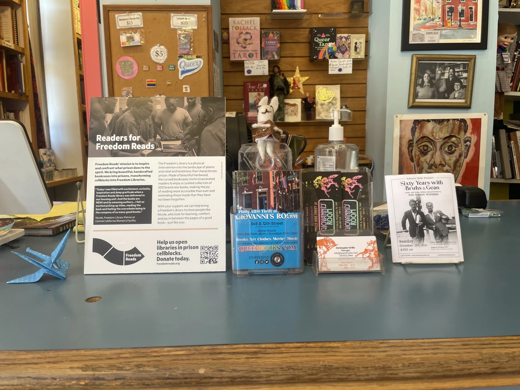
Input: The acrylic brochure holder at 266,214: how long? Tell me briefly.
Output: The estimate for the length of the acrylic brochure holder at 266,214 is 19.1 cm.
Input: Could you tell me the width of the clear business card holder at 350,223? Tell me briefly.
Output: The estimated width of the clear business card holder at 350,223 is 10.3 cm.
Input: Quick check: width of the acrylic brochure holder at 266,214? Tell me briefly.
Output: The acrylic brochure holder at 266,214 is roughly 10.6 cm across.
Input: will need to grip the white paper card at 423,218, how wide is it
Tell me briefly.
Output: The real-world width of the white paper card at 423,218 is close to 10.9 cm.
